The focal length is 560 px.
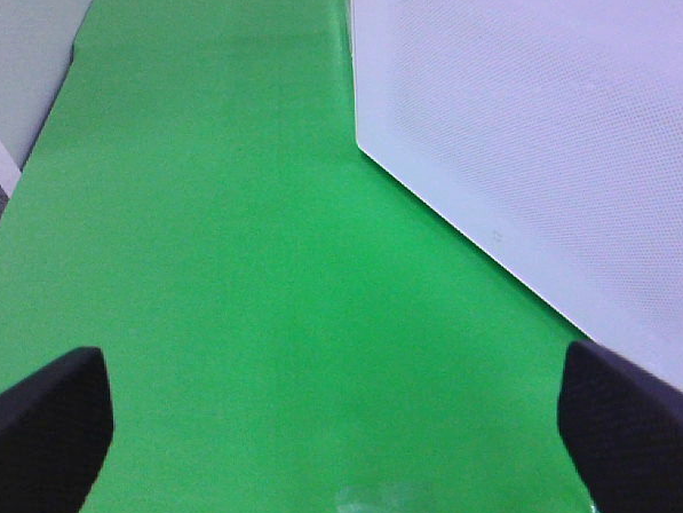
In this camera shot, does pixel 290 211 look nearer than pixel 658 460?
No

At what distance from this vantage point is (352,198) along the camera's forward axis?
20.69 inches

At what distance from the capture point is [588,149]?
1.072ft

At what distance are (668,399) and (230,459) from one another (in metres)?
0.320

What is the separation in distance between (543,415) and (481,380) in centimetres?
4.4

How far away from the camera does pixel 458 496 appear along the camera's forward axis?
1.133 feet

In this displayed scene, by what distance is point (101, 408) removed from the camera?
116 millimetres

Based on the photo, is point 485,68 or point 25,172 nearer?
point 485,68

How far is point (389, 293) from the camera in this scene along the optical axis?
17.71 inches

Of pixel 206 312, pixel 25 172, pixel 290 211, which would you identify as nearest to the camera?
pixel 206 312

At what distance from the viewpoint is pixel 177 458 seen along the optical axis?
37.2 cm

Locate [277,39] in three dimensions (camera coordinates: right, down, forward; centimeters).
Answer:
(-8.4, -28.4, 73.3)

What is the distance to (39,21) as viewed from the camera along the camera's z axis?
67.1cm

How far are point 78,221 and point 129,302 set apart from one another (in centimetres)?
12.3

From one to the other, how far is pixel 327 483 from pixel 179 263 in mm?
228

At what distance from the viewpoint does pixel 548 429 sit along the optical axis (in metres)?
0.369

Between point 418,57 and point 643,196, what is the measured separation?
0.634 ft

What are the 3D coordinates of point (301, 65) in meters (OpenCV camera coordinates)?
(-0.049, -0.234, 0.687)

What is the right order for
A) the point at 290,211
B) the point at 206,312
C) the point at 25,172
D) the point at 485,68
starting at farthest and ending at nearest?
1. the point at 25,172
2. the point at 290,211
3. the point at 206,312
4. the point at 485,68

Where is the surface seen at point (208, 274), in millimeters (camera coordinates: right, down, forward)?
(-112, 15, 475)

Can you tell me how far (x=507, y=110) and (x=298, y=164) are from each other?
0.249 meters

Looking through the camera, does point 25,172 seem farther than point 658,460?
Yes

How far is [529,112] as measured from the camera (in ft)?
1.153
